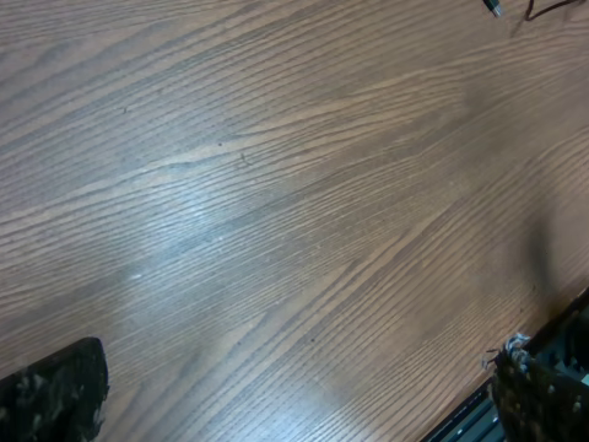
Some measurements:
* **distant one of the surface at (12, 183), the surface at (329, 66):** The surface at (329, 66)
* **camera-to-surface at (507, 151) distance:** 0.520 m
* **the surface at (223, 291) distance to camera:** 0.360 m
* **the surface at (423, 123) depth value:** 0.471 m
